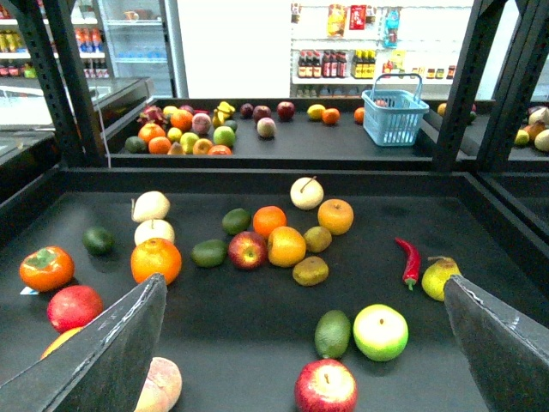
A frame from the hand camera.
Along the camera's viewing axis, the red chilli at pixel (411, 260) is 71.3 cm out.
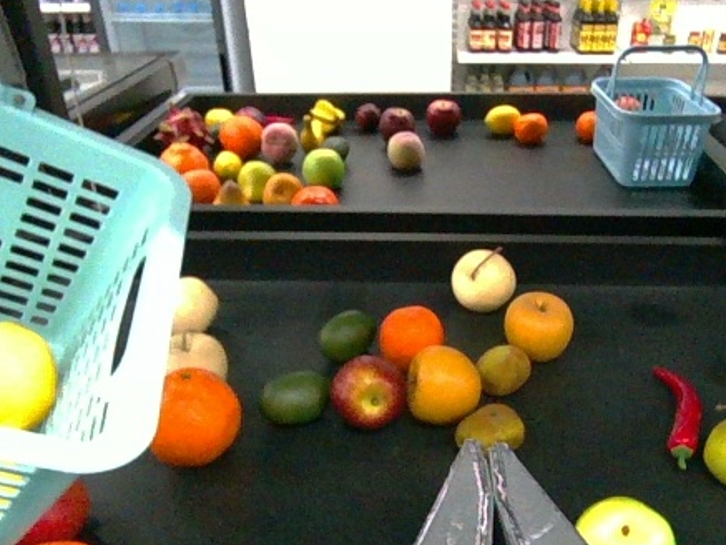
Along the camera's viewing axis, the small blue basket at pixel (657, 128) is 126.2 cm out.
